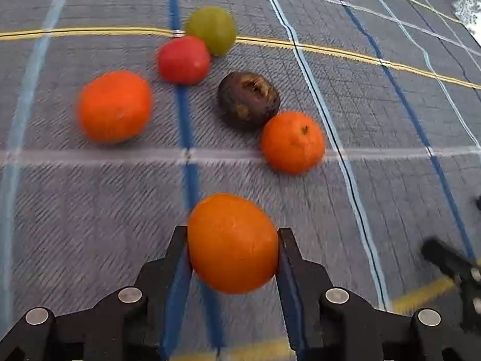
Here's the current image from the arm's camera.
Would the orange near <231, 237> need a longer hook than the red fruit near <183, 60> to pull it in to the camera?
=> no
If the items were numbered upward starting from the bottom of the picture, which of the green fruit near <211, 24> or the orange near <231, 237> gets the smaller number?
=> the orange
